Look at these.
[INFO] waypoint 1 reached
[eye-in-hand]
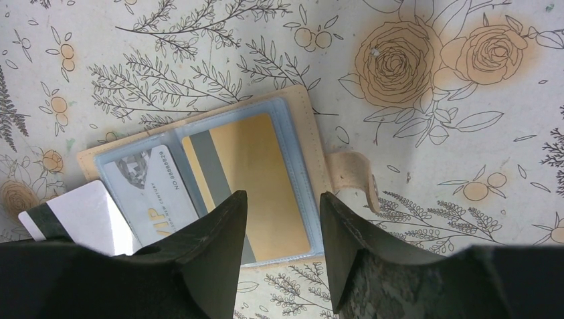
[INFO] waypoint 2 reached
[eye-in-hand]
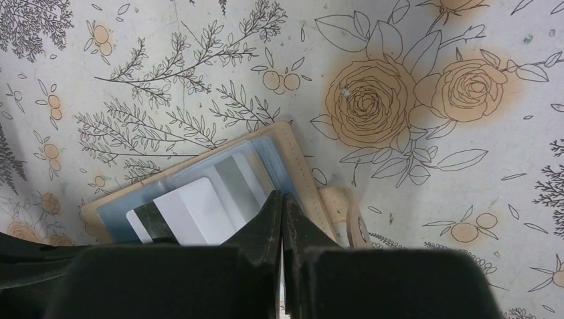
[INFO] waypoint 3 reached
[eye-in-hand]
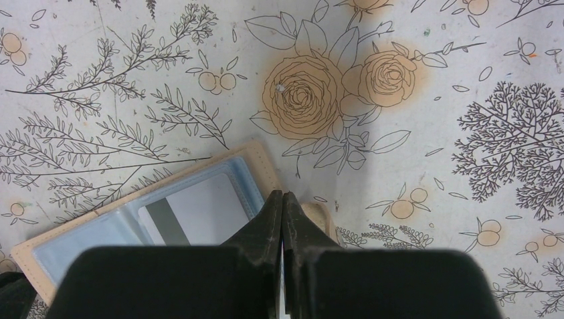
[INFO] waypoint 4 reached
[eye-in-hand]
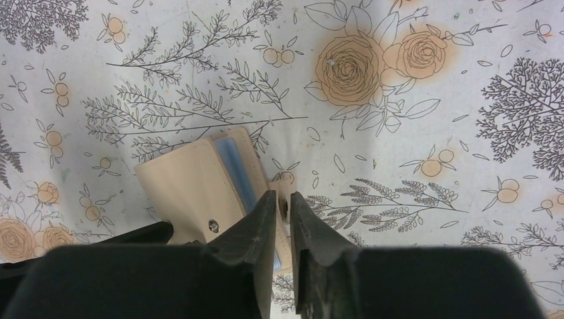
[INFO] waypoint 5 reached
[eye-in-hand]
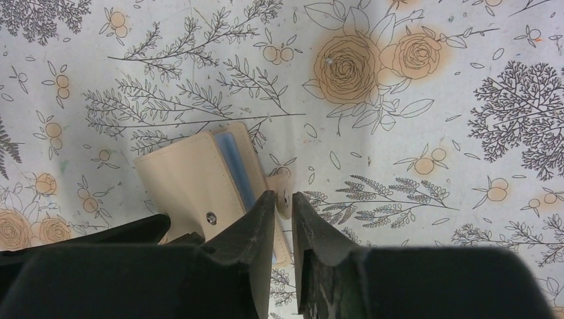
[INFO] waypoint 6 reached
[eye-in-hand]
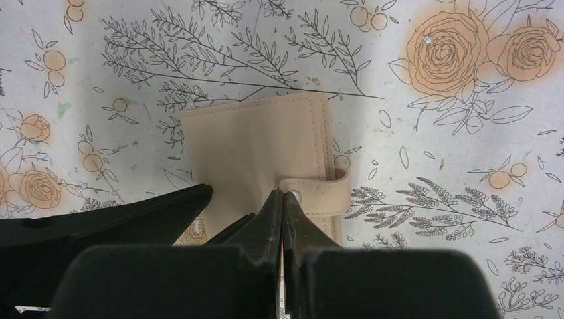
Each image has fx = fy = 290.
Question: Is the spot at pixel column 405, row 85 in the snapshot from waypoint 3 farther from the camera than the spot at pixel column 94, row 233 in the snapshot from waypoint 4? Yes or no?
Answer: no

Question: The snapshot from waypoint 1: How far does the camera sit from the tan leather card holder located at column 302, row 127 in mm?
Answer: 157 millimetres

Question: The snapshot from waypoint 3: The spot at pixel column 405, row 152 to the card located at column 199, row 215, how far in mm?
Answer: 110 millimetres

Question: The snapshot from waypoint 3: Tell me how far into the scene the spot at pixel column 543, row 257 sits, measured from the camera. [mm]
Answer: 148 millimetres

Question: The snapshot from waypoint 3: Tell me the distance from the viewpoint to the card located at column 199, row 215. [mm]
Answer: 150 millimetres

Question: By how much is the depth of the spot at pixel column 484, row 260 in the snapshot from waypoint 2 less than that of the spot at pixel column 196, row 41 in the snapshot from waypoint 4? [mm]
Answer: 45 millimetres

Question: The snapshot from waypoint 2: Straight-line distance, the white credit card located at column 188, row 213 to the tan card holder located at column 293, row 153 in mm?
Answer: 71 millimetres

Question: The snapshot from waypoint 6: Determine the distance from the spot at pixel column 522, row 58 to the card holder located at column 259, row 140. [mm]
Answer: 141 millimetres

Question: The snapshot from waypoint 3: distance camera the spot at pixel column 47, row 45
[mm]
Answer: 149 millimetres

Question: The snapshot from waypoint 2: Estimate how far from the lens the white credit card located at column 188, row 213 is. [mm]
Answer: 167 millimetres

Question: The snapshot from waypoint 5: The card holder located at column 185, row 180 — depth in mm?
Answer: 180 millimetres

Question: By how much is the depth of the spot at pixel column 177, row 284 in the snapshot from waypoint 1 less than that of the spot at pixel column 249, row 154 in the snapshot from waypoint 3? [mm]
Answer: 95 millimetres

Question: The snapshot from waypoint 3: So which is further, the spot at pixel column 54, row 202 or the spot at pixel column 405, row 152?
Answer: the spot at pixel column 54, row 202

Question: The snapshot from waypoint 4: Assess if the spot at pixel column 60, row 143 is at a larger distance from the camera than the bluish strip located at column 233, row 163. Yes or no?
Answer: yes

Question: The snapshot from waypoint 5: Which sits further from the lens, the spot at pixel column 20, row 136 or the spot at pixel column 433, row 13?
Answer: the spot at pixel column 20, row 136

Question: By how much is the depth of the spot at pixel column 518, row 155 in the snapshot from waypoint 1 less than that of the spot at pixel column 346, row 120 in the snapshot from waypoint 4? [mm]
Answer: 38 millimetres

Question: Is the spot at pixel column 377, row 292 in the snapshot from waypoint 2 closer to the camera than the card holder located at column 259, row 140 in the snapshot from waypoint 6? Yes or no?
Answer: yes

